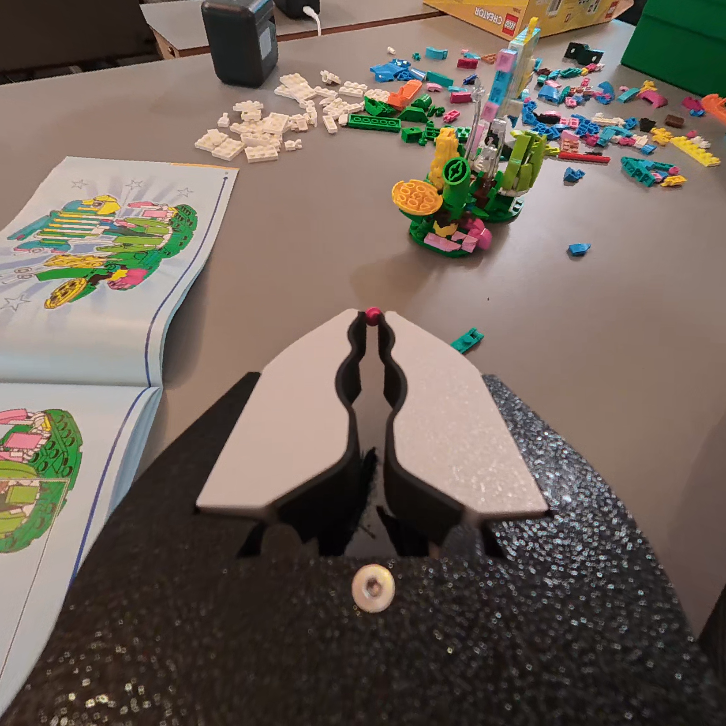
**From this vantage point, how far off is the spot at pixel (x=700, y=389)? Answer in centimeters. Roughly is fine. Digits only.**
19

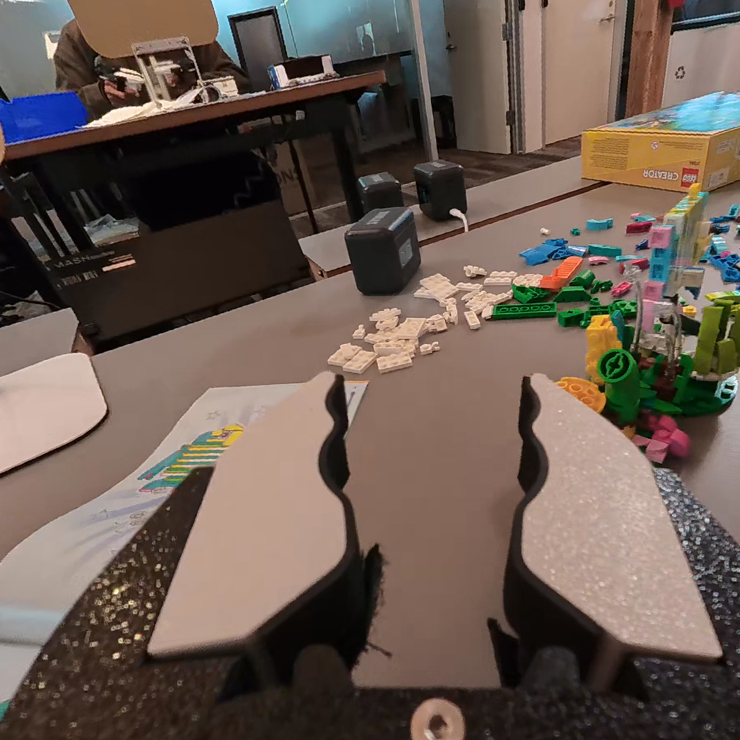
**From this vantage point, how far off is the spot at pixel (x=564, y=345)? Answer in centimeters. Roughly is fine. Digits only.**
30

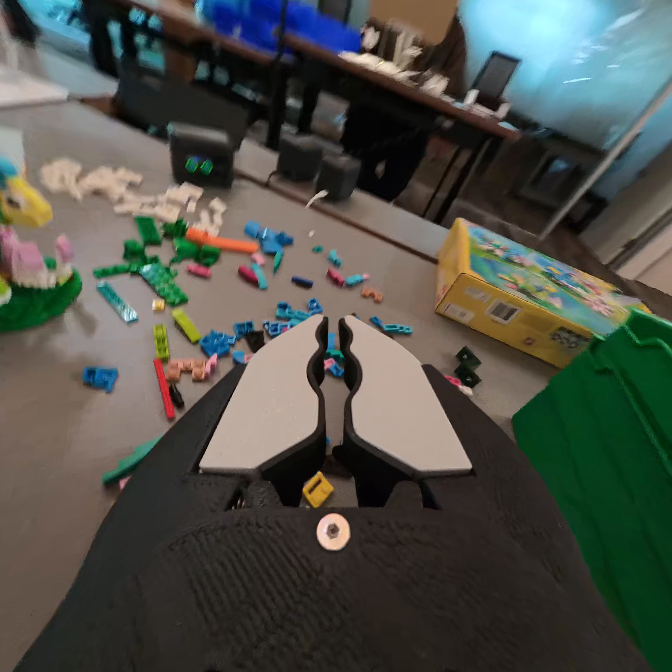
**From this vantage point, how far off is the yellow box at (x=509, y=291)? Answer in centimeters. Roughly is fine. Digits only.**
31

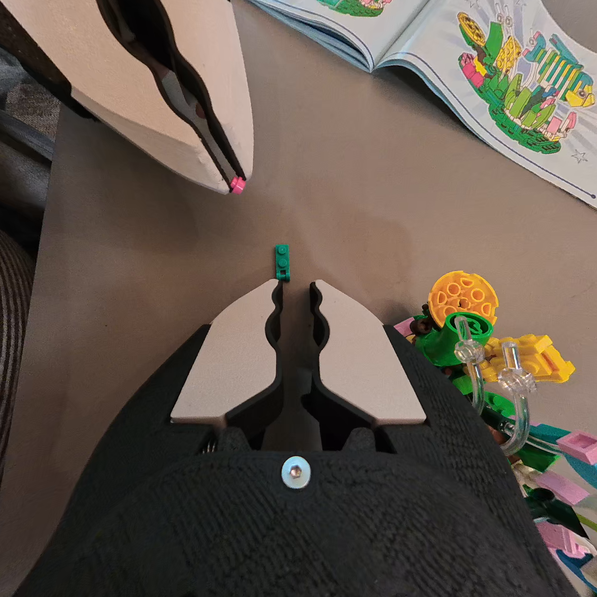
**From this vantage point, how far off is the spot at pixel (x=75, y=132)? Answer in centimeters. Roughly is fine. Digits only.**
16

